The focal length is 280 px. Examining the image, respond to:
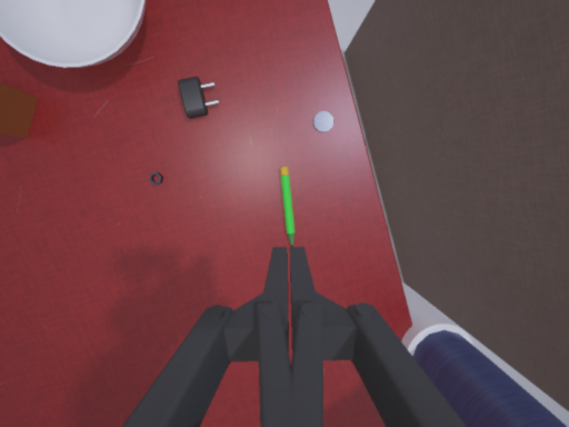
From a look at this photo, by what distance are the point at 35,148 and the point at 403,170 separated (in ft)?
3.225

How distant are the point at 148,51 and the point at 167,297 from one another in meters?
0.284

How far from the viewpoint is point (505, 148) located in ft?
1.808

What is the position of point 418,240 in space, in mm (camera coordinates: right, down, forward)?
(507, 103, 1048)

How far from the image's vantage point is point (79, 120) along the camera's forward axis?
12.25 inches

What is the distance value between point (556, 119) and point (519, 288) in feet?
1.255

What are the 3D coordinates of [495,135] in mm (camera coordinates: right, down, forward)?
(429, -160, 564)

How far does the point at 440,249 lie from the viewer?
0.910m

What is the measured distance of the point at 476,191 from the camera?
0.667 meters

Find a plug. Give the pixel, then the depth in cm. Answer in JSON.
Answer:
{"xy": [195, 97], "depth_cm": 29.8}

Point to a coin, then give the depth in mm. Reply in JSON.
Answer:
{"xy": [323, 121], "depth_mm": 323}

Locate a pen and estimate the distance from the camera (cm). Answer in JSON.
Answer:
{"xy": [287, 202], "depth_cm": 32.5}

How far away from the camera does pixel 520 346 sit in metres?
0.681

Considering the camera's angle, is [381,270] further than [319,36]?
Yes

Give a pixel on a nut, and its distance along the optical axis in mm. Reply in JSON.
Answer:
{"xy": [152, 178], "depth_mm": 320}

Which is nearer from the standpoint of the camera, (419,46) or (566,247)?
(566,247)

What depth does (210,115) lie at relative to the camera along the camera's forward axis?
317mm

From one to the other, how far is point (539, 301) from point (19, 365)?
35.41 inches

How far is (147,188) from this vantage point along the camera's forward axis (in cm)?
32.4

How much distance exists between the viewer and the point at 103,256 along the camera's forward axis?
33.1 centimetres

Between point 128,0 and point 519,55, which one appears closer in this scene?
point 128,0
